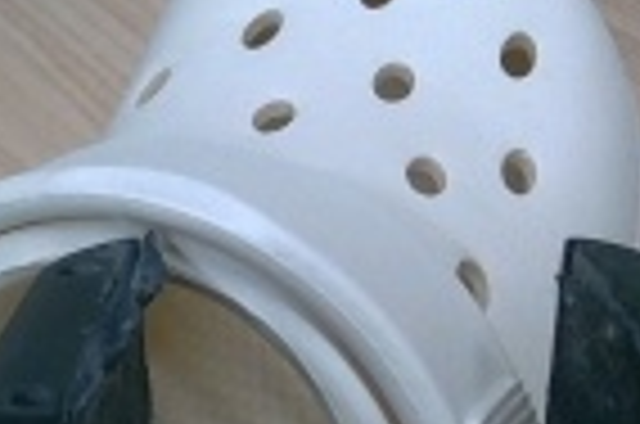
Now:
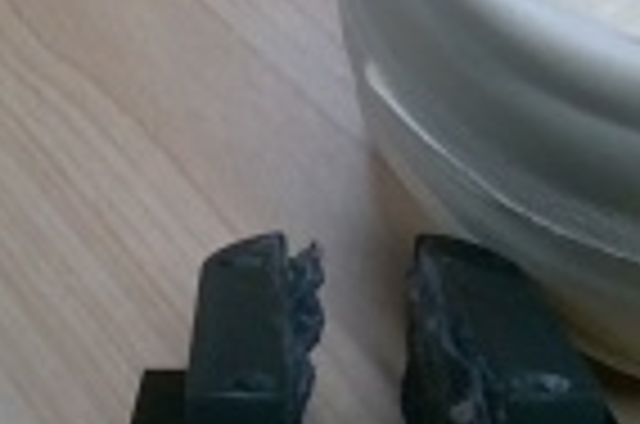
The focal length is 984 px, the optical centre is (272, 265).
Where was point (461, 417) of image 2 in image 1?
on the gripper
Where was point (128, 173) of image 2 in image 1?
out of view
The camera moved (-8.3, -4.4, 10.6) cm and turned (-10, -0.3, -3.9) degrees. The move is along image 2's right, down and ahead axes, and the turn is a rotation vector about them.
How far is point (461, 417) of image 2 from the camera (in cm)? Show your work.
Same point in image 1: it moves with the camera, so can't triangulate
Depth by eye ≈ 7.9 cm
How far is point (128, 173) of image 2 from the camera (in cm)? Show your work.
Same point in image 1: out of view, so can't triangulate
Depth by eye ≈ 13.6 cm
